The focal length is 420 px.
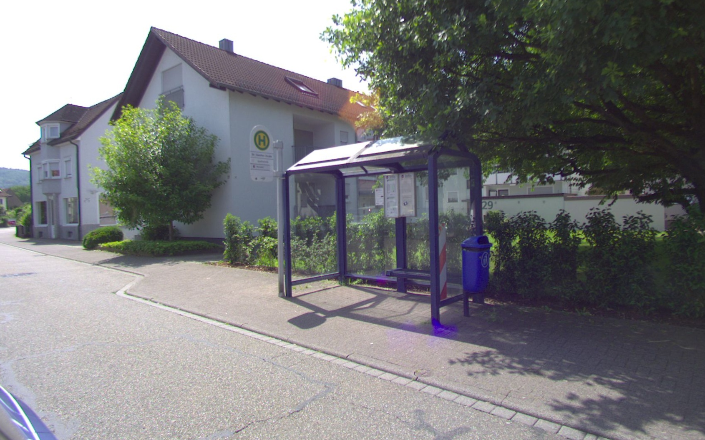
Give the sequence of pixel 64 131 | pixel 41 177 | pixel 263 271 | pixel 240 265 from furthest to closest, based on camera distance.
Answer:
1. pixel 41 177
2. pixel 64 131
3. pixel 240 265
4. pixel 263 271

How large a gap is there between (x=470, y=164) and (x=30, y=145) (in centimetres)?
3801

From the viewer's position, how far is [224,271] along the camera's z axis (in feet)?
35.1

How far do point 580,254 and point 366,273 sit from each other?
3937mm

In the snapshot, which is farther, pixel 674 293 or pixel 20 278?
pixel 20 278

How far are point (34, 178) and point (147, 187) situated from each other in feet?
82.3

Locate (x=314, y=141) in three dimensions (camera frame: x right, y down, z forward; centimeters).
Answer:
(-208, -419, 2258)

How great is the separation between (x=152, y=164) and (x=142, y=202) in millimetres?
1427

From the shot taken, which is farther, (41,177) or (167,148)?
(41,177)

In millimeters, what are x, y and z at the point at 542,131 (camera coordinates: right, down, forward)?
(5644, -2570, 12257)

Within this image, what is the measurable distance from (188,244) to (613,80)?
14.4 meters

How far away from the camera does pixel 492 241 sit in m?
5.49

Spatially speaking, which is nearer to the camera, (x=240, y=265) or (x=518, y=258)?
(x=518, y=258)

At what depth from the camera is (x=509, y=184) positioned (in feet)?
124

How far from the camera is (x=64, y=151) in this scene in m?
28.7

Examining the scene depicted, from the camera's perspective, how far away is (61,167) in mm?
29025

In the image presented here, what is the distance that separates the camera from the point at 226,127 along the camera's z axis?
16780mm

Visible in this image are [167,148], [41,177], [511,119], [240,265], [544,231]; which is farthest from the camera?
[41,177]

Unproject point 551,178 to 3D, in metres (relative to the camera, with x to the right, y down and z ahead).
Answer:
(6.63, -1.35, 13.84)

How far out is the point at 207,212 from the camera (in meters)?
17.8

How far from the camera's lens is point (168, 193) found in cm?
1554

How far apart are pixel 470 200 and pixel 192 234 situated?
1533 centimetres

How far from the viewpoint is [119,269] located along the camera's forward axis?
479 inches
